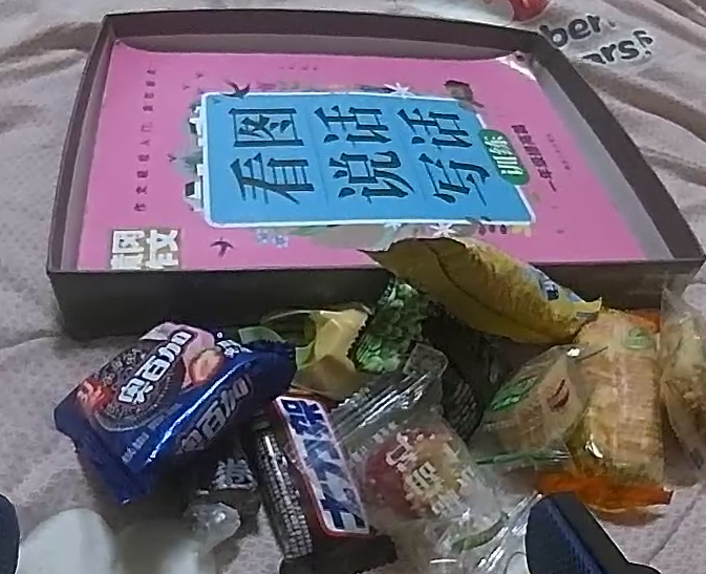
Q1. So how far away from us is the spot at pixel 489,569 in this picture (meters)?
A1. 0.206

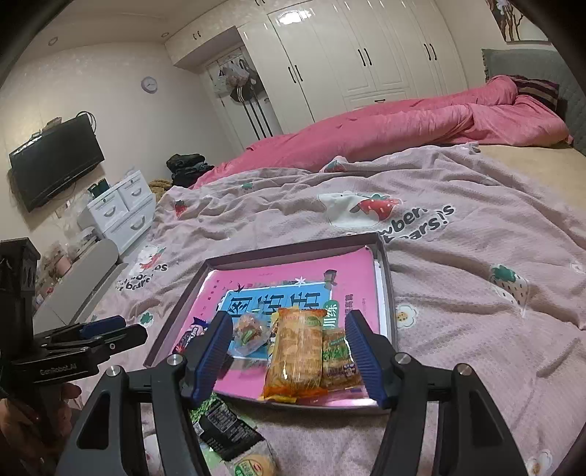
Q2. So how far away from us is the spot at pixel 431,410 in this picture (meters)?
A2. 0.122

